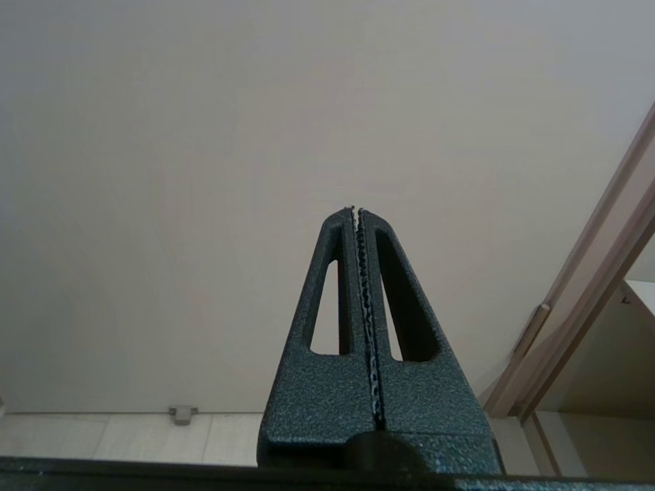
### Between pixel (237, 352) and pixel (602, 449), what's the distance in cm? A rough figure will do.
That's roughly 70 cm.

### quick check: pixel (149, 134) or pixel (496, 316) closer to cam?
Pixel (149, 134), by the look of it.

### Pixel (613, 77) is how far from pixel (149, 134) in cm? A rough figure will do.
54 cm

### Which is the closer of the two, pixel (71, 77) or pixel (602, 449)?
It's pixel (71, 77).

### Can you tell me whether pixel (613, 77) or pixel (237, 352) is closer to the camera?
Pixel (613, 77) is the nearer one.

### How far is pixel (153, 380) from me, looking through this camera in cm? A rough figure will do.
Roughly 79 cm.

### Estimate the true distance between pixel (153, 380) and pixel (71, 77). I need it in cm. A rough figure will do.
About 55 cm, straight-line.

